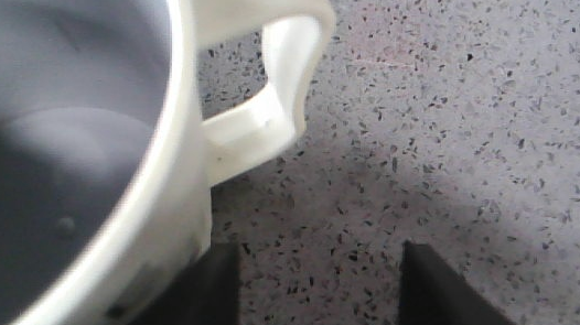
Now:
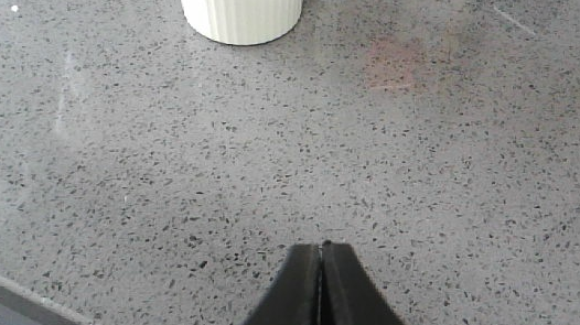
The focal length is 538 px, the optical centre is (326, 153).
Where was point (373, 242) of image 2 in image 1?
out of view
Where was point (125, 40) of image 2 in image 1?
out of view
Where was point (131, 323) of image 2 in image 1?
out of view
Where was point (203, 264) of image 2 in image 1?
out of view
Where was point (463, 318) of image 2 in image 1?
out of view
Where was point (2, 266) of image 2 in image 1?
out of view
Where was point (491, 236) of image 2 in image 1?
out of view
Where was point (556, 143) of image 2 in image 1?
out of view
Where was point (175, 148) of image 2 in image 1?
out of view
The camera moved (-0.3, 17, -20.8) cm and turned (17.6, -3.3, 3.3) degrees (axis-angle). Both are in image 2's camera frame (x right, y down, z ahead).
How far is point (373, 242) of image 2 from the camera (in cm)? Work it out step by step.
Same point in image 1: out of view, so can't triangulate
Estimated depth ≈ 22.6 cm
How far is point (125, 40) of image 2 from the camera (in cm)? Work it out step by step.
Same point in image 1: out of view, so can't triangulate
Estimated depth ≈ 29.4 cm
